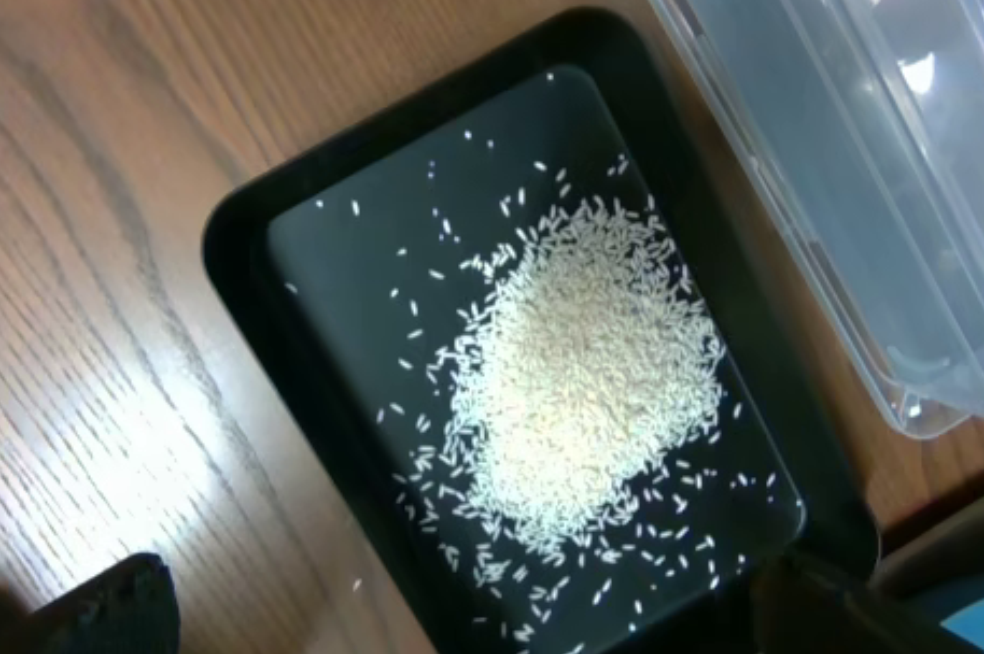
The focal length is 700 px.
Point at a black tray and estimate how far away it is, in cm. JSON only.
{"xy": [252, 233], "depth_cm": 29.1}
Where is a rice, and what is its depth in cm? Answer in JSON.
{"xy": [575, 373], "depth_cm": 31.1}
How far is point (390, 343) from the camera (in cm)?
30.2
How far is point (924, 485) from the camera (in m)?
0.338
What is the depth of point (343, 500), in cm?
31.1
